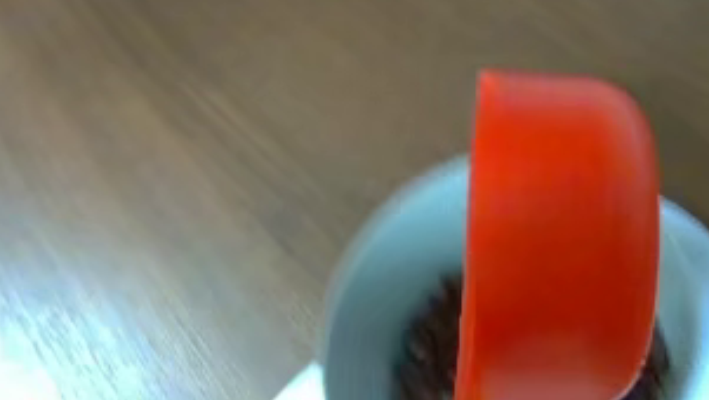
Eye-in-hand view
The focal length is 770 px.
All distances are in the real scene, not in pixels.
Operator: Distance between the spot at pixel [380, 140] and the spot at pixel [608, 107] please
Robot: Around 0.285 meters, point to point.
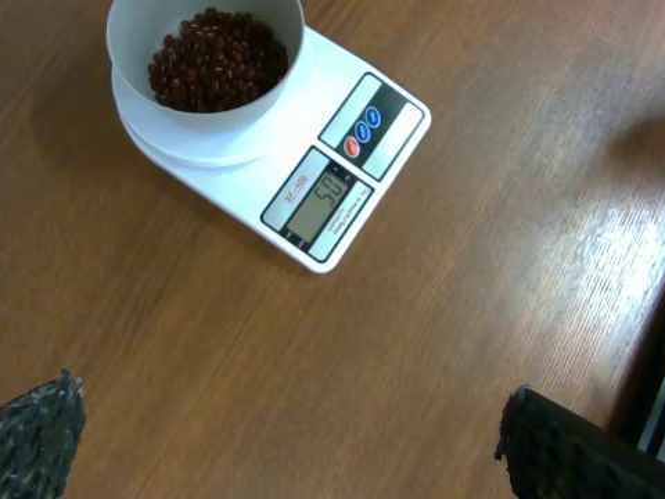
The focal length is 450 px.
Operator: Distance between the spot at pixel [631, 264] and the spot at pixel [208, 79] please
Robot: Around 0.336 meters, point to point.
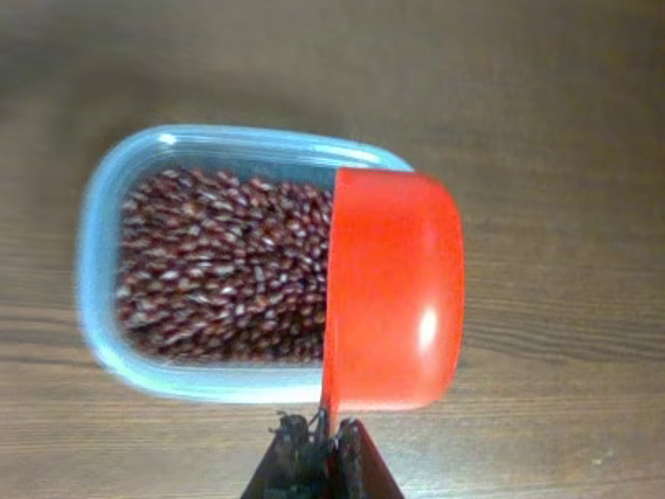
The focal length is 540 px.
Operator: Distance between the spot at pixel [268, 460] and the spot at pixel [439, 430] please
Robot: Around 0.271 meters, point to point.
